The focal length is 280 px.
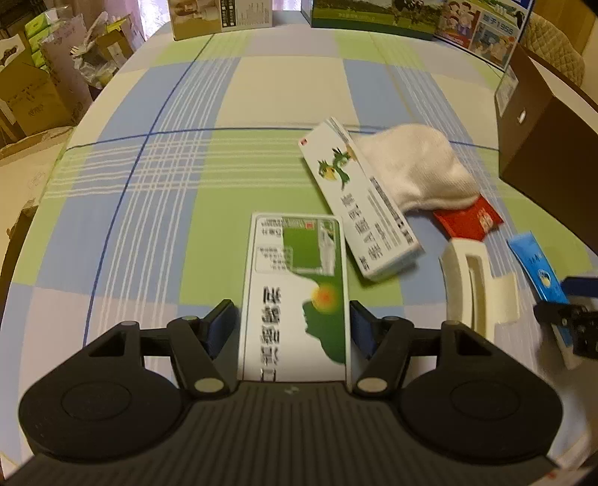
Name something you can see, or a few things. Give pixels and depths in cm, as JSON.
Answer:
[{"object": "green dragon", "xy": [341, 160], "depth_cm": 19.0}]

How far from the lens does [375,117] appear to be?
0.894 feet

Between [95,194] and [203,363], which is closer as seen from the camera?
[203,363]

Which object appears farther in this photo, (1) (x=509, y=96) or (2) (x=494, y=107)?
(2) (x=494, y=107)

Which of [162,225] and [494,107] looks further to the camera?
[494,107]

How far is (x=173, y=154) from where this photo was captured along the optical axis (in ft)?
0.779

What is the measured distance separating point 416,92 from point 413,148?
188 millimetres

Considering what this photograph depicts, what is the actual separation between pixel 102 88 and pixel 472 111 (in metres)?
1.080

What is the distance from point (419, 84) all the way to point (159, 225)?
1.224 ft

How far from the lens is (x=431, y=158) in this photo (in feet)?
0.576

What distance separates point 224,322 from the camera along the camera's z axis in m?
0.127

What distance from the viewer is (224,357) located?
0.487 feet

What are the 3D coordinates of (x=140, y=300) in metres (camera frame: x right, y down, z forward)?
(-0.103, 0.043, 0.168)

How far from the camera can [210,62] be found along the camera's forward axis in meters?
0.331

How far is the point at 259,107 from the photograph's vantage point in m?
0.274

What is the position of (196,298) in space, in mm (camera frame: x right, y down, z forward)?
(-62, 39, 171)

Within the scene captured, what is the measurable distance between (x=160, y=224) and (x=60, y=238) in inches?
4.30

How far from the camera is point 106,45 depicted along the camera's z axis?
24.63 inches
